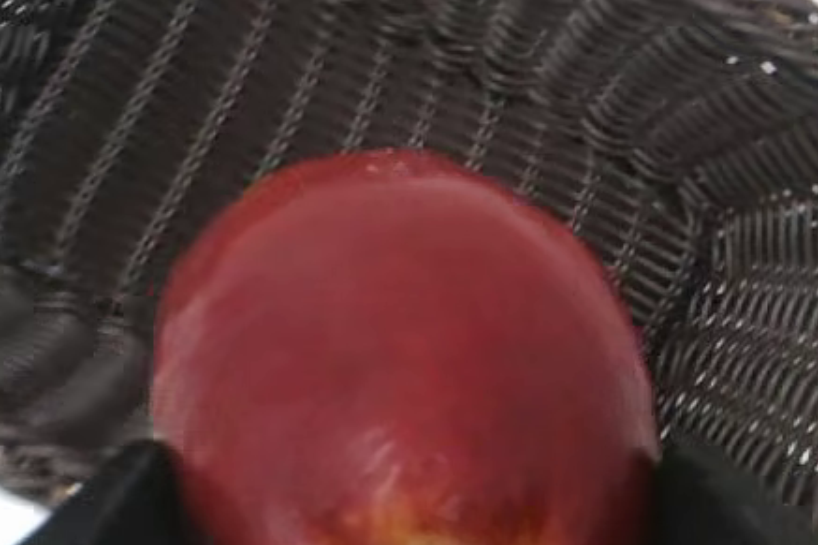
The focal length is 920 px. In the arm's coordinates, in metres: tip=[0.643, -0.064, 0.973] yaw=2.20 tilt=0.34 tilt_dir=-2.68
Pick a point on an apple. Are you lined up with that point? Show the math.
Apple: at (405, 412)
Where the gripper would land: (418, 514)
Gap right in the image ~ -0.003 m
Gap up in the image ~ 0.018 m
Image right, in the arm's axes = (cos(yaw), sin(yaw)) = (cos(2.20), sin(2.20)) = (-0.589, 0.808)
Image up, in the arm's axes = (-sin(yaw), cos(yaw)) = (-0.808, -0.589)
Move = gap right * image right + gap up * image up = -0.003 * (-0.589, 0.808) + 0.018 * (-0.808, -0.589) = (-0.013, -0.013) m
Target = tip + move = (0.643, -0.064) + (-0.013, -0.013) = (0.630, -0.077) m
Distance to move = sqrt((-0.013)**2 + (-0.013)**2) = 0.018 m
Lined up (within 0.02 m)? 0.018 < 0.02, so yes
